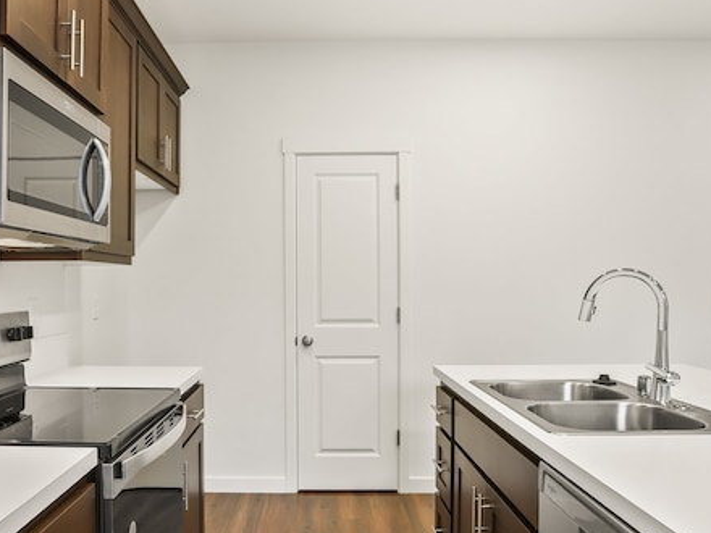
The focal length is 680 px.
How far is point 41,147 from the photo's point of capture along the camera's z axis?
154 centimetres

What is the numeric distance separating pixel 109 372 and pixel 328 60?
2259 mm

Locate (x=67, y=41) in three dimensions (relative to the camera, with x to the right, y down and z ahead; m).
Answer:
(-0.75, -0.58, 1.70)

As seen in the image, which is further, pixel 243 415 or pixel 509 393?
pixel 243 415

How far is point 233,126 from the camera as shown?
3977mm

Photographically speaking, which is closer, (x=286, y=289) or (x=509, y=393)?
(x=509, y=393)

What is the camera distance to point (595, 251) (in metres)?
4.15

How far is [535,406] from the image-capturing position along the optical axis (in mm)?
2160

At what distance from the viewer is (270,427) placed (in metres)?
3.99

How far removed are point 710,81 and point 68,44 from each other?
3795 millimetres

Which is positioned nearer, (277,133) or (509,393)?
(509,393)

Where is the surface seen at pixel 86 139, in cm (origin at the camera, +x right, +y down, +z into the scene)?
(-76, -36, 186)

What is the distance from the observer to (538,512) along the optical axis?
1.65 metres

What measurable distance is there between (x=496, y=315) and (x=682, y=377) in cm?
146

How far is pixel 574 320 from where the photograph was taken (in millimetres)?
4135

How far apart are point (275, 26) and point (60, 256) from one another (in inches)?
79.7

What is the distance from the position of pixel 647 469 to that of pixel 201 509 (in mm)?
1952

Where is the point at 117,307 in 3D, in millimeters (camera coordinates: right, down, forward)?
(-1328, 230, 3691)

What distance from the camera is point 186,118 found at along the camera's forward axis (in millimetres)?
3944

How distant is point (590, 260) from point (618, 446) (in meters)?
2.72

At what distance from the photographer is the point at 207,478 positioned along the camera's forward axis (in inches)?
155
